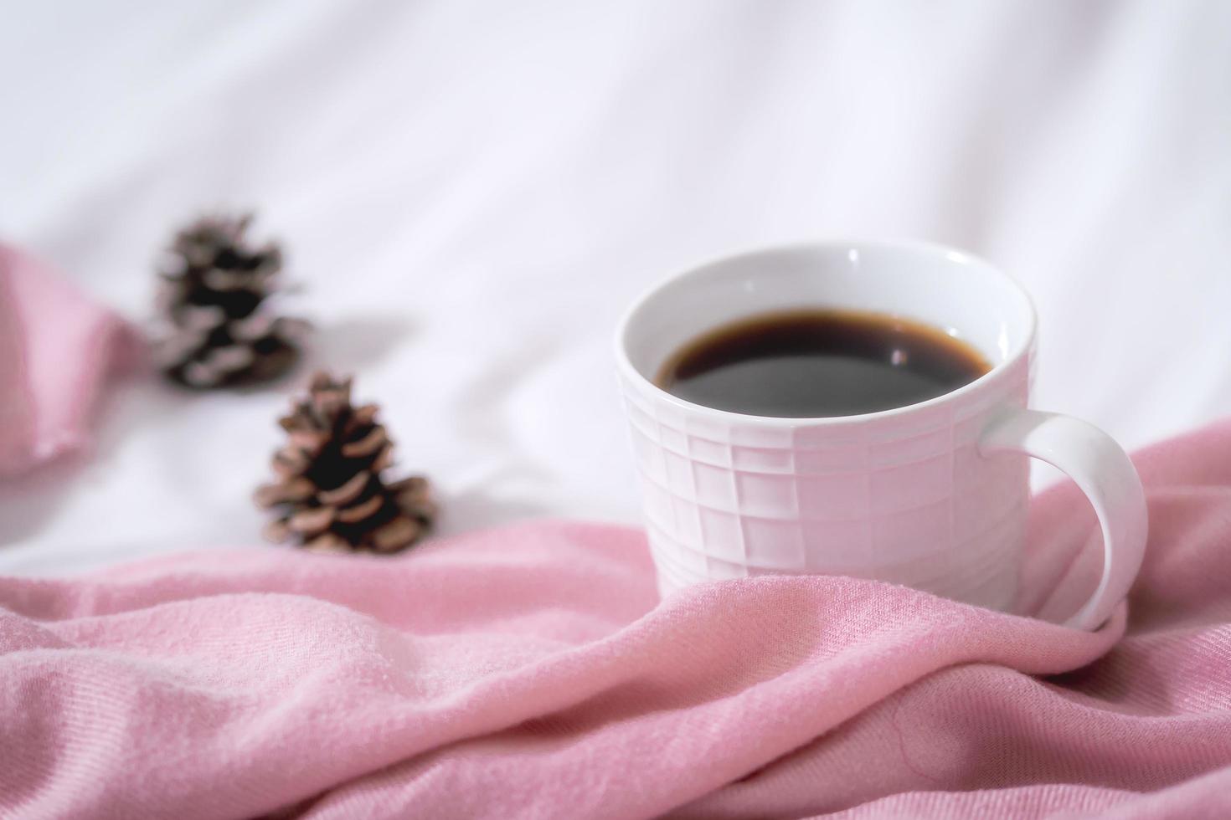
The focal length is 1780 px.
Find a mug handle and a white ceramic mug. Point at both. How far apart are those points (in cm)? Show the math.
Mug handle: at (1092, 481), depth ≈ 35.3 cm
White ceramic mug: at (878, 460), depth ≈ 35.8 cm
Gap across the image ≈ 4.2 cm
Depth gap = 35.8 - 35.3 = 0.5 cm
Distance = √(gap across the image² + depth gap²) = √(4.2² + 0.5²) = 4.2 cm
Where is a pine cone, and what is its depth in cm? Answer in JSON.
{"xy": [341, 479], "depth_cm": 49.9}
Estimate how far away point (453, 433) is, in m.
0.560
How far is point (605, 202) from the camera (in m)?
0.644
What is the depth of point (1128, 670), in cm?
38.0
